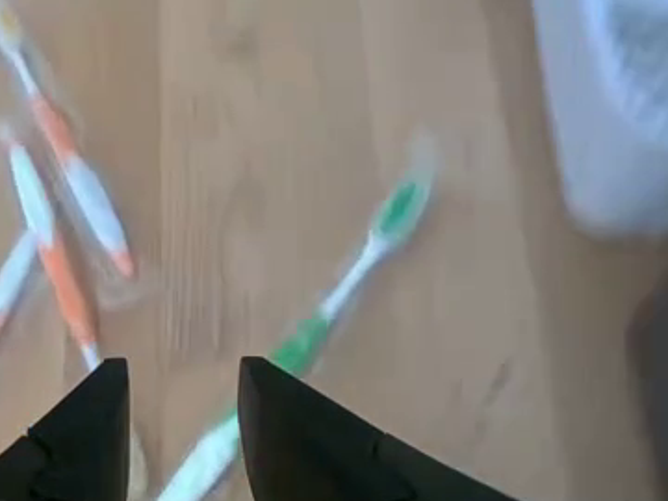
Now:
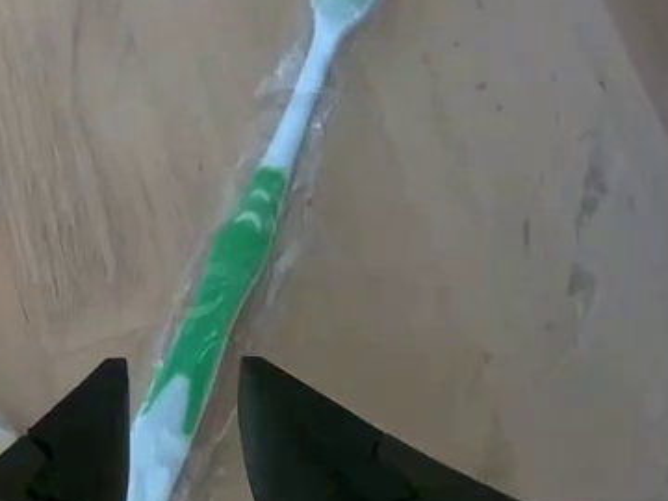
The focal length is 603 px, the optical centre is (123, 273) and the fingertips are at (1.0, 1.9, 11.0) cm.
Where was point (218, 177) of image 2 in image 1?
[288, 315]
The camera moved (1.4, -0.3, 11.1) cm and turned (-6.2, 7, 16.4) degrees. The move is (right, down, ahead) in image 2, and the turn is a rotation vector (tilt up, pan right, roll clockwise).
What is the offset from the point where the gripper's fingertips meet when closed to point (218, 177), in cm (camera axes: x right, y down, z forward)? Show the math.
Match in image 1: (288, 315)
Lens distortion: small
Without the rotation = (288, 315) rotated by (6.2, -7, -16.4) degrees = (208, 213)
Disparity in y = 213 - 177 = 36 px
Pixels from centre = 213 - 273 = -60 px
Depth = (focal length × move down - pixels from centre × move ahead) / disparity = (603 × (-0.3) - (-60) × 11.1) / 36 = (-180.9 - (-666)) / 36 = 485.1 / 36 = 13.5 cm
Right of the camera = (x - centre x) × depth / focal length = (218 - 123) × 13.5 / 603 = 2.1 cm
Down from the camera = (y - centre y) × depth / focal length = (177 - 273) × 13.5 / 603 = -2.1 cm
From the fingertips = (right, down, depth) - fingertips = (2.1, -2.1, 13.5) - (1.0, 1.9, 11.0) = (1.1, -4.0, 2.5) cm
Between the fingers? no
